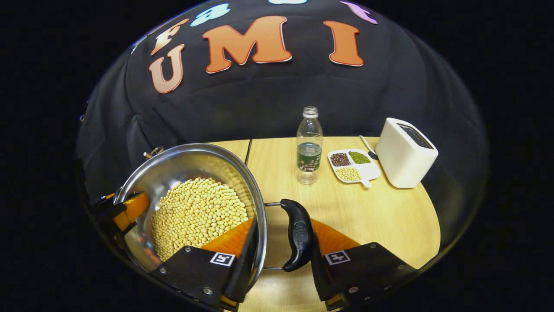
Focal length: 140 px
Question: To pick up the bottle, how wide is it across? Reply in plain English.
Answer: My estimate is 0.055 metres.

